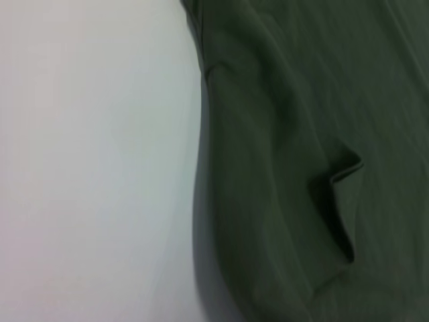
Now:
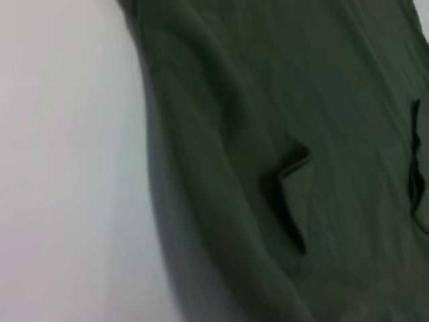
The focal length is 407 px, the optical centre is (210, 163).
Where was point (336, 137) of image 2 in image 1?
[385, 146]
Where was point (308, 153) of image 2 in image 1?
[358, 161]
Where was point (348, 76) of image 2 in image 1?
[397, 85]
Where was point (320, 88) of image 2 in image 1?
[370, 96]
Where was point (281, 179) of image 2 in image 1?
[333, 184]
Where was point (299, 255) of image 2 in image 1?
[346, 263]
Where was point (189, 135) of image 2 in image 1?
[243, 134]
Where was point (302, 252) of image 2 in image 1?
[350, 259]
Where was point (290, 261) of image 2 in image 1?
[337, 267]
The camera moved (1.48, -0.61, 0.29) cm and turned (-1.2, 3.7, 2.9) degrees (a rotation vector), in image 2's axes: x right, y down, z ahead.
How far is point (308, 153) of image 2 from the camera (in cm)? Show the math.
Same point in image 1: (358, 161)
Lens distortion: small
Corrected for the turn = (358, 161) rotated by (1.2, -3.7, -2.9) degrees = (328, 146)
Disparity in x = 328 - 308 = 20 px
Pixels from centre = 328 - 210 = 118 px
Depth = (focal length * move right - pixels from centre * move ahead) / disparity = (407 * 1.48 - 118 * 0.29) / 20 = (602.36 - 34.22) / 20 = 568.14 / 20 = 28.4 cm
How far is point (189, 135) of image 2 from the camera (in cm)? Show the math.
Same point in image 1: (243, 134)
Lens distortion: small
Corrected for the turn = (243, 134) rotated by (1.2, -3.7, -2.9) degrees = (215, 125)
Disparity in x = 215 - 189 = 26 px
Pixels from centre = 215 - 210 = 5 px
Depth = (focal length * move right - pixels from centre * move ahead) / disparity = (407 * 1.48 - 5 * 0.29) / 26 = (602.36 - 1.45) / 26 = 600.91 / 26 = 23.1 cm
